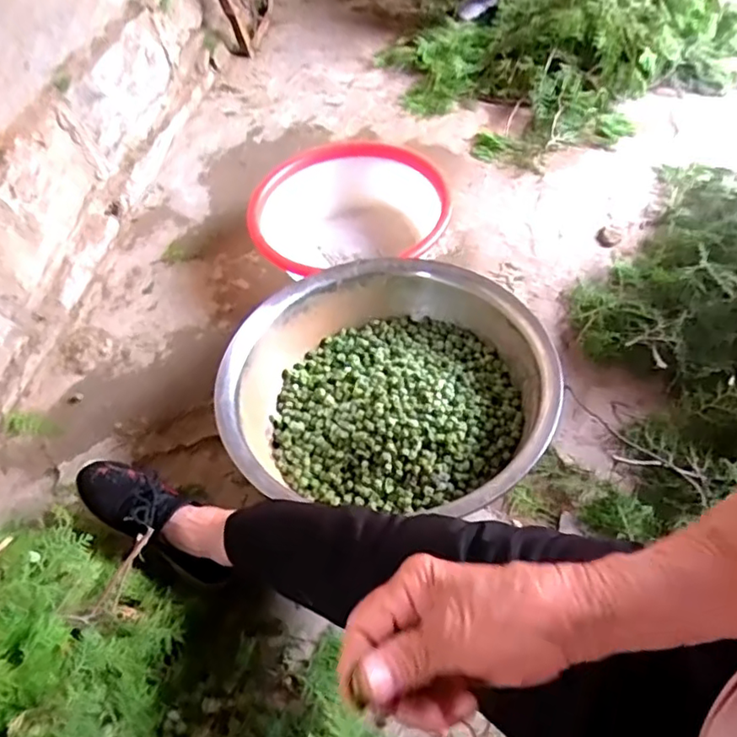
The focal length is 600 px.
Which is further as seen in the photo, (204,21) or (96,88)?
(204,21)

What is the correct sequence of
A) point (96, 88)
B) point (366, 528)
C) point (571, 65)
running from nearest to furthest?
point (366, 528) < point (96, 88) < point (571, 65)

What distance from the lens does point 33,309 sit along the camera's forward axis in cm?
107.9

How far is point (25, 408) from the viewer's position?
0.99 metres

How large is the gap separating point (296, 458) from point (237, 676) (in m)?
0.29

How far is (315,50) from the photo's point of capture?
5.143 feet

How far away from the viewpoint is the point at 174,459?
3.040 ft

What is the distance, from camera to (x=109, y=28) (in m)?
1.29

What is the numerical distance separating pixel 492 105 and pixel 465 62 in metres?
0.13

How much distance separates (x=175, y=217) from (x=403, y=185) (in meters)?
0.50

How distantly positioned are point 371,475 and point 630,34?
1.12 metres

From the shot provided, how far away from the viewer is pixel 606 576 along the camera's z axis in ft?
0.98

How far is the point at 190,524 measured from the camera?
2.346 feet

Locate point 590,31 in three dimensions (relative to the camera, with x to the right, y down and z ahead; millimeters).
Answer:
(482, -731, 1304)

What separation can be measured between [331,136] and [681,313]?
941 millimetres

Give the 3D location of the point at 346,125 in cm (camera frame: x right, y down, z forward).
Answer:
(-5.3, -60.3, 148.9)

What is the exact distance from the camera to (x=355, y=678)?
0.30 metres

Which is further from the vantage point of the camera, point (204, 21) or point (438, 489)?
point (204, 21)

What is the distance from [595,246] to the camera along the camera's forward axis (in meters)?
1.12

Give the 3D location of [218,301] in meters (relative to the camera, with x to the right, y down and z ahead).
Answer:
(-0.278, -0.125, 1.117)

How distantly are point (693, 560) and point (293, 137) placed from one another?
1293mm

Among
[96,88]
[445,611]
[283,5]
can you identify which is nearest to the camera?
[445,611]

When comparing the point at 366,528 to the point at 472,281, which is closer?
the point at 366,528
